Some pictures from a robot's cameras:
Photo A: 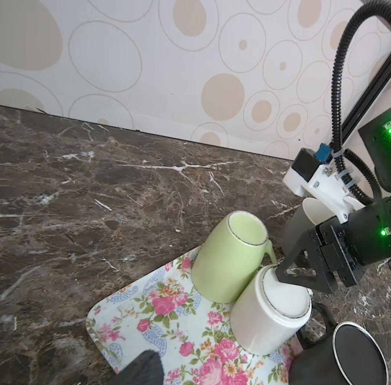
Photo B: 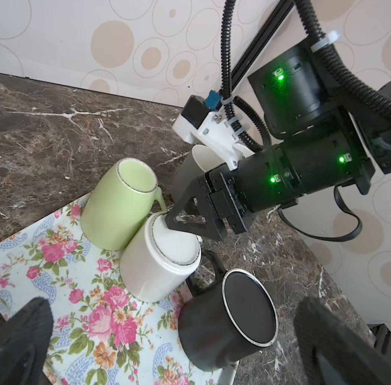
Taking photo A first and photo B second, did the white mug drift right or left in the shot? Left
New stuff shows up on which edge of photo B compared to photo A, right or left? Right
